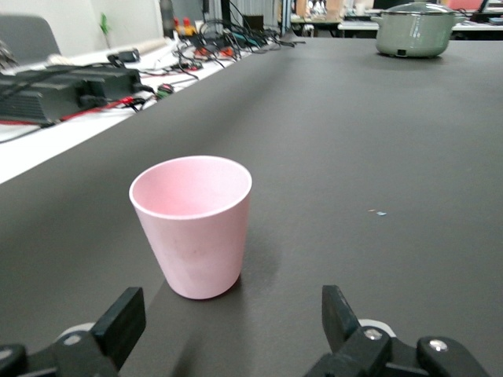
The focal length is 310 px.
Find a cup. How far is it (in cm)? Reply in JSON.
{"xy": [191, 200], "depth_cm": 23.6}
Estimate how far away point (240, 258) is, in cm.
21.9
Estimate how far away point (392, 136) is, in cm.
47.0
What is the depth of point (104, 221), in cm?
29.5
